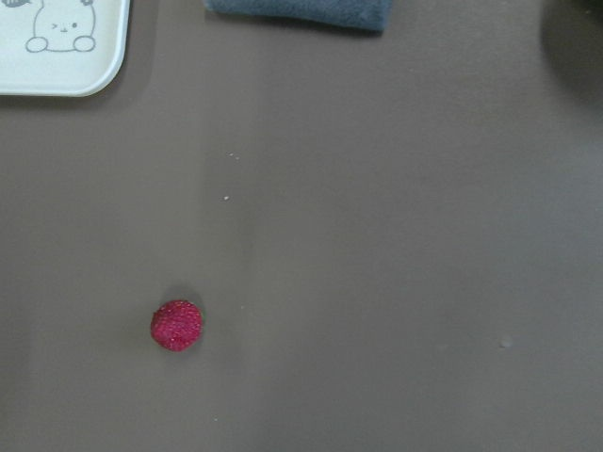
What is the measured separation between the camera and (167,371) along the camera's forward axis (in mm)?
315

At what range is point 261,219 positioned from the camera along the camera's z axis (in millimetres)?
303

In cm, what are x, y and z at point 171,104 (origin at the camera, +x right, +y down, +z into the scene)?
(-9.8, -9.0, 32.5)

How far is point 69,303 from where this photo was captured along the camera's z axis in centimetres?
33.4

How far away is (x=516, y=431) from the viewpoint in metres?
0.268

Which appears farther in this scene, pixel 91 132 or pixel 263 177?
pixel 91 132

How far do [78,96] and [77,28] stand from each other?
0.053m

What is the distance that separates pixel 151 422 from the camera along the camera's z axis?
316mm

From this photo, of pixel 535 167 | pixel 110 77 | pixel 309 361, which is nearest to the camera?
pixel 535 167

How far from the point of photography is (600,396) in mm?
254

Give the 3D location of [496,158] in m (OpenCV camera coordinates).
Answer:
(0.124, -0.042, 0.276)

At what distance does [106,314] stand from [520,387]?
290 mm

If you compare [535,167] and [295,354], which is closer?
[535,167]

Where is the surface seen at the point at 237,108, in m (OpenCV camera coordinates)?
(-0.046, -0.083, 0.311)

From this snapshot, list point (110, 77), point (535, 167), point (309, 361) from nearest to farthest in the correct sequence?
point (535, 167)
point (309, 361)
point (110, 77)

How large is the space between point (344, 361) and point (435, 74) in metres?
0.198

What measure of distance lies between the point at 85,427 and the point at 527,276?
331 millimetres

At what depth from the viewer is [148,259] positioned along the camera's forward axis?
32.1 cm

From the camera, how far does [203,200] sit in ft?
1.032

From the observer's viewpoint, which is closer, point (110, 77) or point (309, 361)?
point (309, 361)

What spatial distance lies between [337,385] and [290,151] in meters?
0.161

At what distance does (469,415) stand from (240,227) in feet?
0.634

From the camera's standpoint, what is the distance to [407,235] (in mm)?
282
